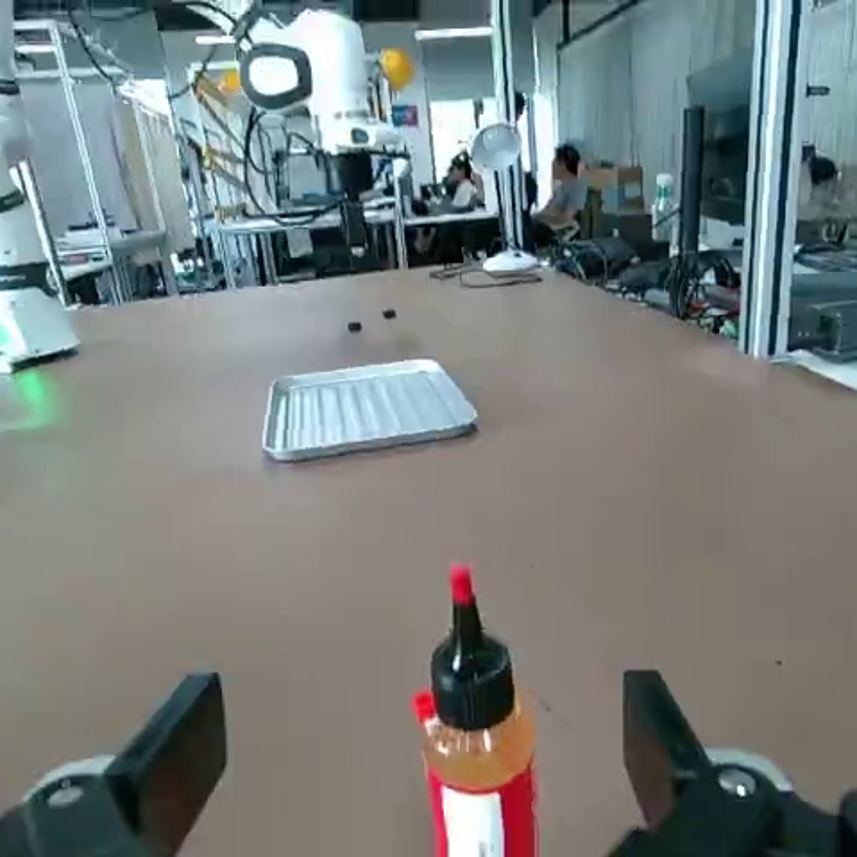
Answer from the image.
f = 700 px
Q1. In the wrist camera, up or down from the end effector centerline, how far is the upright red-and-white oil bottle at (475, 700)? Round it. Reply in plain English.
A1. It's 2 cm down.

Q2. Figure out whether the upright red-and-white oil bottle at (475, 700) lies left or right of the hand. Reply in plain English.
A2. Pretty sure it's right.

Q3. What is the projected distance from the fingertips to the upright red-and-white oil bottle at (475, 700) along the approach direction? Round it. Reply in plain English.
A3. Close to 3 cm.

